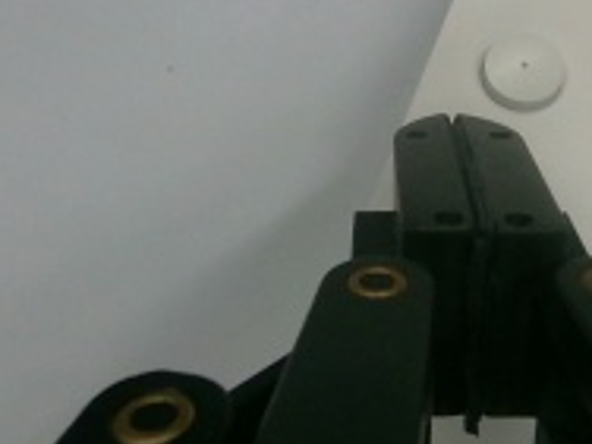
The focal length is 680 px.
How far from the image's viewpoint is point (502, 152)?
0.094m

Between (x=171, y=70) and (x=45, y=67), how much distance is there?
30 mm

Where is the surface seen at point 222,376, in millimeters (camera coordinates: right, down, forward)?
(-14, 30, 138)

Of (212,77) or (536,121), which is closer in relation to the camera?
(536,121)

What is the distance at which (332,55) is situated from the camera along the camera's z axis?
0.518 feet

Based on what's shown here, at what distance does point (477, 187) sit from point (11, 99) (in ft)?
0.402

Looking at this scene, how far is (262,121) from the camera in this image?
0.155 meters

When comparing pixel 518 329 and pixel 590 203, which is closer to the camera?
pixel 518 329

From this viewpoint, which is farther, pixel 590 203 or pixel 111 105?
pixel 111 105

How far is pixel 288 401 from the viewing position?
6.0 centimetres

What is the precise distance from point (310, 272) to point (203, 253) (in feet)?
0.076

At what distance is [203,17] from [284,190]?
1.99 inches

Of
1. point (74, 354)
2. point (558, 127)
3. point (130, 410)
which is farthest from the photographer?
point (74, 354)

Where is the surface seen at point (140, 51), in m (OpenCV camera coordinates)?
(-0.036, -0.040, 0.167)

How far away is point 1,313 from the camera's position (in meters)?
0.151

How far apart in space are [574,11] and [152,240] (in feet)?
0.316

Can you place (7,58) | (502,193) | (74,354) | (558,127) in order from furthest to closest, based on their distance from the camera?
(7,58), (74,354), (558,127), (502,193)

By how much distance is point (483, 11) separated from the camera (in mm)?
121

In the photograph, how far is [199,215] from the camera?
15.0cm

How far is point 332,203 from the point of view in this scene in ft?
0.478

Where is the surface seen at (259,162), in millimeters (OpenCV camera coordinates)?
(-7, -13, 152)

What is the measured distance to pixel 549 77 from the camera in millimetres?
110

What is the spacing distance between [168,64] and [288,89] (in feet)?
0.097
